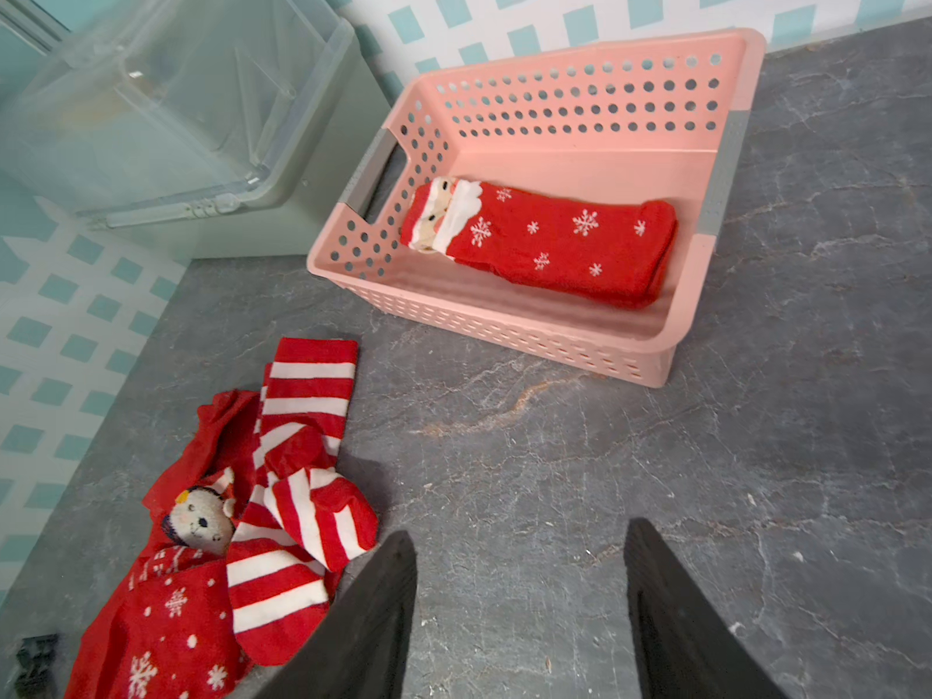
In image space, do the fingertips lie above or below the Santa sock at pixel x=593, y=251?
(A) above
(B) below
B
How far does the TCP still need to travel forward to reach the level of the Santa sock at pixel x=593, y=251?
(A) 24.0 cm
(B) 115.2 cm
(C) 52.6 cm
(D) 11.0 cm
A
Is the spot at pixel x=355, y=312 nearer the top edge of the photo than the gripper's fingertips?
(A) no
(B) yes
B
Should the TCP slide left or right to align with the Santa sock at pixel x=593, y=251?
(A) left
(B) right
B
